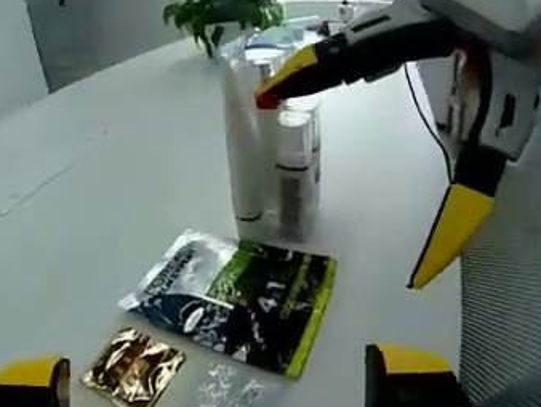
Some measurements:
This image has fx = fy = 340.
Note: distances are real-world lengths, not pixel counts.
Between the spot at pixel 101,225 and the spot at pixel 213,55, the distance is 80.6 centimeters.
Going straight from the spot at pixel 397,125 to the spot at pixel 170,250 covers 43.3 centimeters.
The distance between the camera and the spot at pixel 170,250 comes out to 32.3 centimeters.
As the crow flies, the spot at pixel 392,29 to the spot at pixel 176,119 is 51.5 centimeters.
